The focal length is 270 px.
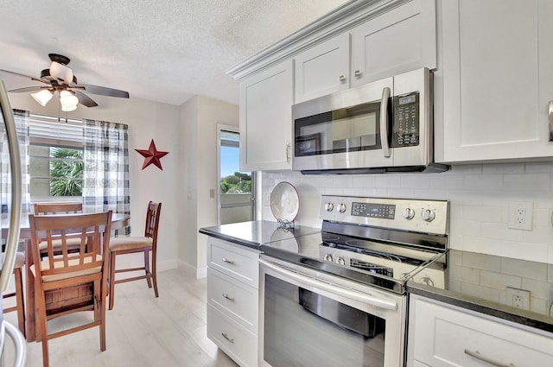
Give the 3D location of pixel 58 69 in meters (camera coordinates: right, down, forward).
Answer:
(-1.80, -0.94, 2.23)

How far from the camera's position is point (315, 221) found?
6.59 feet

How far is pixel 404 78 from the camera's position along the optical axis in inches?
48.7

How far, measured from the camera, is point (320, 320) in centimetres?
123

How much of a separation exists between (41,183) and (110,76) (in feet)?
4.72

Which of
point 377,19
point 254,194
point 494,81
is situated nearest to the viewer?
point 494,81

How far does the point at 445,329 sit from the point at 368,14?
4.78ft

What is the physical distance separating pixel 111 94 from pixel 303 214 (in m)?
2.18

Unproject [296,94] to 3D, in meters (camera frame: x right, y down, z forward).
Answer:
(0.13, -0.59, 1.79)

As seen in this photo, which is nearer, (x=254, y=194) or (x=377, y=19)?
(x=377, y=19)

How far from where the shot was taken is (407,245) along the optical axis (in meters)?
1.46

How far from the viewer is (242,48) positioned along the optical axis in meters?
2.36

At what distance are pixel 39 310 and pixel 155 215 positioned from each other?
134 centimetres

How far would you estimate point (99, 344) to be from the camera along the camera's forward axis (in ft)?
6.76

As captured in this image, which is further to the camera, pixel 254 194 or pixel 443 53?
pixel 254 194

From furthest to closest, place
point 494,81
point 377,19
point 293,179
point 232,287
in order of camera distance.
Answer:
point 293,179, point 232,287, point 377,19, point 494,81

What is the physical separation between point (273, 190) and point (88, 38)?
1.89 meters

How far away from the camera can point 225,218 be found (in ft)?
12.9

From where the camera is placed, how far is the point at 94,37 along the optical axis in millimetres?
2123

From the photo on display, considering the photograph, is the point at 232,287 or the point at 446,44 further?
the point at 232,287

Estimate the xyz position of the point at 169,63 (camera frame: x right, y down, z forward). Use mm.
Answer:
(-1030, -1159, 2613)

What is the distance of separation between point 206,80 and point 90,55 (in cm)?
109

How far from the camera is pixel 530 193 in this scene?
3.92 feet
